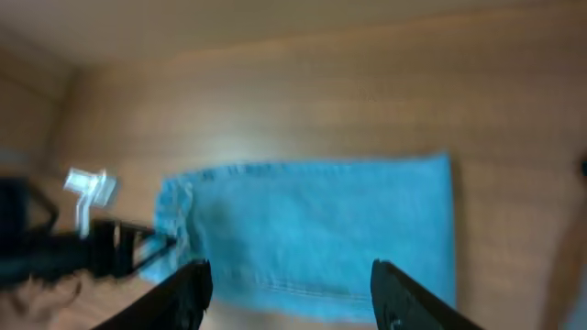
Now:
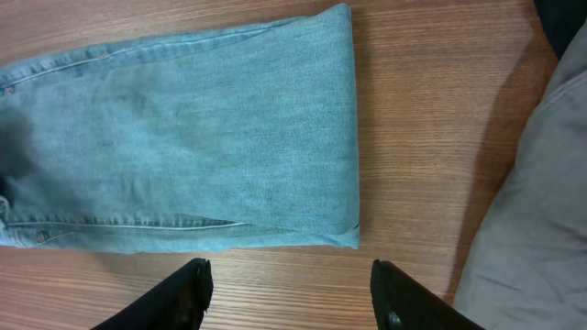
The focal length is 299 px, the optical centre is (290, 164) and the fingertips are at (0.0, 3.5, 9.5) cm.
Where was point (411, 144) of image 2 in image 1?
[495, 260]
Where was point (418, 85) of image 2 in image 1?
[499, 217]
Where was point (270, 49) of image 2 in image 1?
[393, 177]
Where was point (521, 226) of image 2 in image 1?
out of view
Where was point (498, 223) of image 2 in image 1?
out of view
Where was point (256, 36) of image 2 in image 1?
[383, 167]
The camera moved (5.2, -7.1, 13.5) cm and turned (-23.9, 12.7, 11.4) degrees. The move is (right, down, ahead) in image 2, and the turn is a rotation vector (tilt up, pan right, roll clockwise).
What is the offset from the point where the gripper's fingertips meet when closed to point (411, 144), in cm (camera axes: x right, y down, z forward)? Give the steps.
In image 1: (495, 260)
Lens distortion: small
Without the rotation = (495, 260) rotated by (23.9, -12.7, -11.4) degrees = (408, 98)
Parallax in y = 98 − 144 = -46 px
Pixels from centre = 98 − 164 = -66 px
Depth = (focal length × move down − pixels from centre × move ahead) ÷ parallax = (299 × (-7.1) − (-66) × 13.5) ÷ (-46) = (-2122.9 − (-891)) ÷ (-46) = -1231.9 ÷ (-46) = 26.8 cm
Right of the camera = (x − centre x) × depth ÷ focal length = (411 − 290) × 26.8 ÷ 299 = 10.8 cm
Down from the camera = (y − centre y) × depth ÷ focal length = (144 − 164) × 26.8 ÷ 299 = -1.8 cm
Offset = (right, down, depth) − fingertips = (10.8, -1.8, 26.8) − (0.0, 3.5, 9.5) = (10.8, -5.3, 17.3) cm
If I closed now, would that point be between the fingertips? no
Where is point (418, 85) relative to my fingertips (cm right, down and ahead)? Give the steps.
In image 1: (499, 217)
Lens distortion: small
Without the rotation = (499, 217) rotated by (23.9, -12.7, -11.4) degrees = (412, 58)
Parallax in y = 58 − 85 = -27 px
Pixels from centre = 58 − 164 = -106 px
Depth = (focal length × move down − pixels from centre × move ahead) ÷ parallax = (299 × (-7.1) − (-106) × 13.5) ÷ (-27) = (-2122.9 − (-1431)) ÷ (-27) = -691.9 ÷ (-27) = 25.6 cm
Right of the camera = (x − centre x) × depth ÷ focal length = (418 − 290) × 25.6 ÷ 299 = 11.0 cm
Down from the camera = (y − centre y) × depth ÷ focal length = (85 − 164) × 25.6 ÷ 299 = -6.8 cm
Offset = (right, down, depth) − fingertips = (11.0, -6.8, 25.6) − (0.0, 3.5, 9.5) = (11.0, -10.3, 16.1) cm
If I closed now, would that point be between the fingertips? no
